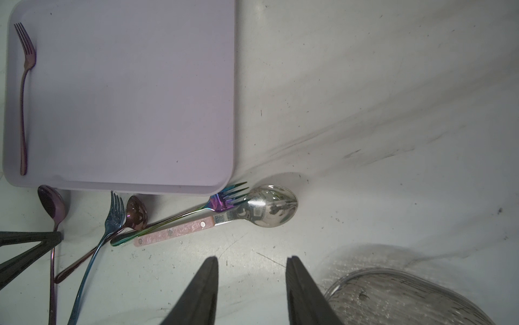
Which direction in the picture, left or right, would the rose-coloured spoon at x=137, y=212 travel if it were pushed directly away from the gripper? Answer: left
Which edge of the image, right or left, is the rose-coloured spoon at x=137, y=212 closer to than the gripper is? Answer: left
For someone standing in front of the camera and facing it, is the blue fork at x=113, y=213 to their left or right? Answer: right
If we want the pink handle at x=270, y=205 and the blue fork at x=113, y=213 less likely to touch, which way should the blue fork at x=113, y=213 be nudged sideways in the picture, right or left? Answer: left
